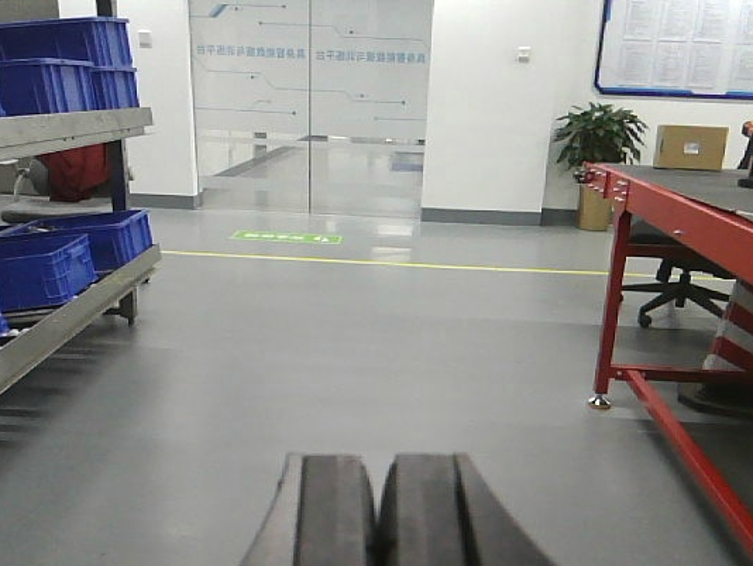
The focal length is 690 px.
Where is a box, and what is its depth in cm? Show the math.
Location: (686, 147)
Endpoints: (657, 146), (724, 148)
Apparent span = sqrt((724 - 657)**2 + (148 - 146)**2) = 67 px
Physical span ~ 23.2 cm
Depth = focal length * physical span / apparent span = 690 * 23.2 / 67 = 238.9 cm
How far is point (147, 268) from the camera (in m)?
2.712
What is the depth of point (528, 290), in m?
3.720
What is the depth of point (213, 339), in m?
2.851
